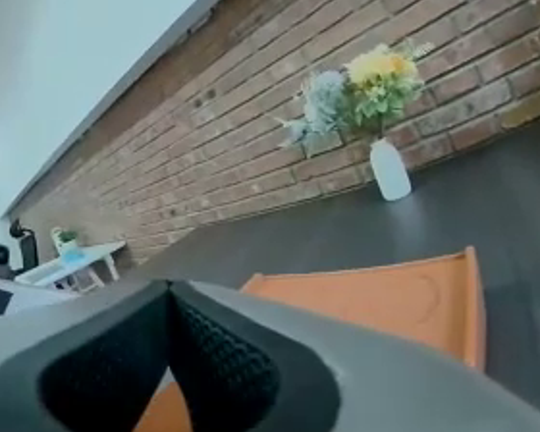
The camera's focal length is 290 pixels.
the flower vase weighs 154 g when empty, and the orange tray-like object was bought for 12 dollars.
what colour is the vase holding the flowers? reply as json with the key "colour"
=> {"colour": "white"}
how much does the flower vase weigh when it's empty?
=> the flower vase weighs 154 g when empty.
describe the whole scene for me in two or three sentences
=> a gripper reaches over a dark surface with an orange tray-like object on it, and a white vase of flowers stands nearby. a brick wall runs along behind. off to the left there's a small white table with a plant on it.
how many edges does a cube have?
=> a cube has 12 edges.
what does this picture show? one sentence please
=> it's a tilted view past a gripper of an orange tray-like object and a vase of flowers on a dark surface by a brick wall.
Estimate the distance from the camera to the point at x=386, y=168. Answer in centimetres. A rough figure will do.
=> 62 centimeters
